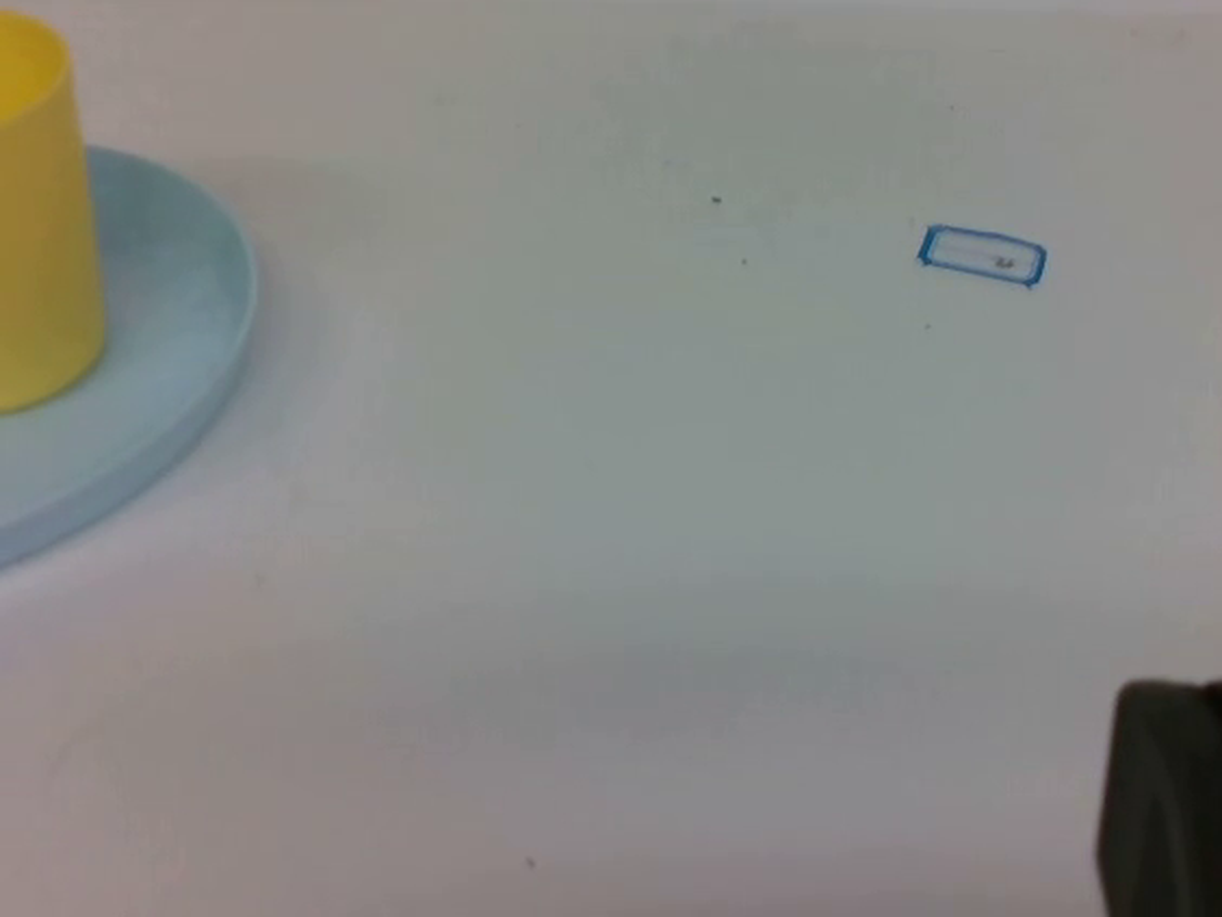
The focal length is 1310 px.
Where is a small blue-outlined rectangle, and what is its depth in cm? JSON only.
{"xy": [980, 256], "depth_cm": 39.1}
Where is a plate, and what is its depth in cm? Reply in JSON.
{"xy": [163, 341], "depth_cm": 33.9}
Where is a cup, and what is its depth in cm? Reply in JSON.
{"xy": [40, 226], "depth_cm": 28.7}
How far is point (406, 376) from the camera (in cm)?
33.1
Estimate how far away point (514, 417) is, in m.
0.328
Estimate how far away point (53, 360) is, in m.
0.309
